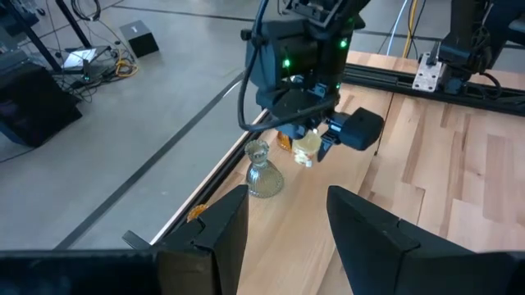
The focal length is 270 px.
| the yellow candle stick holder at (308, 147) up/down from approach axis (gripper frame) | down by 0.084 metres |
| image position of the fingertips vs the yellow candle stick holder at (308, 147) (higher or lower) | lower |
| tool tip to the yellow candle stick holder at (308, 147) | 0.316 metres |
